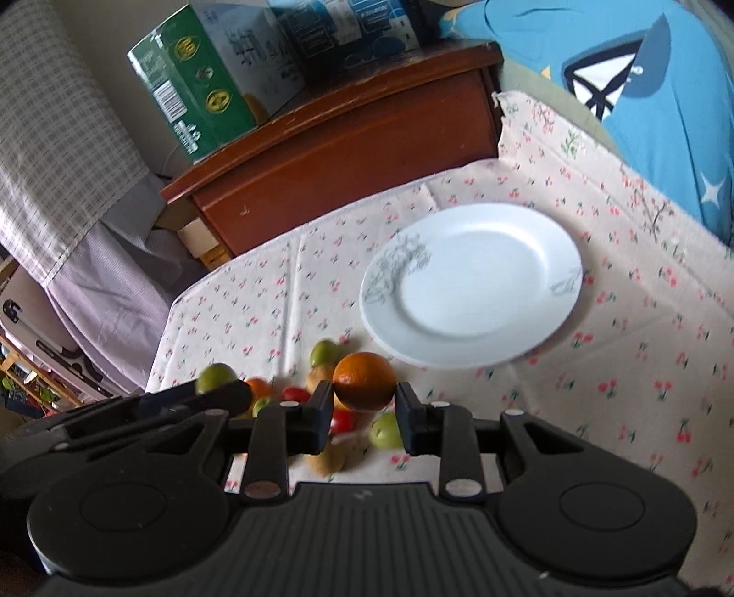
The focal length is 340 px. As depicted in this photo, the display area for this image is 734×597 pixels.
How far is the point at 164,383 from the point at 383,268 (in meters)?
0.312

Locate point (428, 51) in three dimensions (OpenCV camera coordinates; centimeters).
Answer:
(9.1, -35.1, 36.2)

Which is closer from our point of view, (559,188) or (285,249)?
(559,188)

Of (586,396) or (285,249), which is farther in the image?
(285,249)

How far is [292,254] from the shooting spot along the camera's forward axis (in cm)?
45.4

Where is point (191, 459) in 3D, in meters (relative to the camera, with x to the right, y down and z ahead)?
(-0.037, 0.032, 0.062)

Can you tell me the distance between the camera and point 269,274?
0.446 meters

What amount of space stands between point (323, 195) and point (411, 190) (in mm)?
121

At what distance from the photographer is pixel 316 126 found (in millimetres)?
377

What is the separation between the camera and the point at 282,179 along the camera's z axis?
428 mm

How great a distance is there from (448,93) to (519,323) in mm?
303

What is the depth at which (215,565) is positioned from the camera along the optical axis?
3.6cm

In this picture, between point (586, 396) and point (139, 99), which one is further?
point (139, 99)

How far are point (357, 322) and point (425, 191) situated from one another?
0.686ft

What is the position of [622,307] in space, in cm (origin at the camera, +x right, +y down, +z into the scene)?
(20.3, -0.1, 21.0)

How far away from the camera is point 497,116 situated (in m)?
0.376

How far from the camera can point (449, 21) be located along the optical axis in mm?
390

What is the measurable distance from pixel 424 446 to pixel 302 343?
251 millimetres

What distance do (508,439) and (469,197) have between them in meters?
0.362

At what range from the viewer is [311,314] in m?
0.357

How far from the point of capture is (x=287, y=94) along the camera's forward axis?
0.469 m

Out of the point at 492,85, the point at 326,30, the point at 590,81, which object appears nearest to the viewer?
the point at 590,81

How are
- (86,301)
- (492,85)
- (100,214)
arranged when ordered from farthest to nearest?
(86,301) > (100,214) > (492,85)
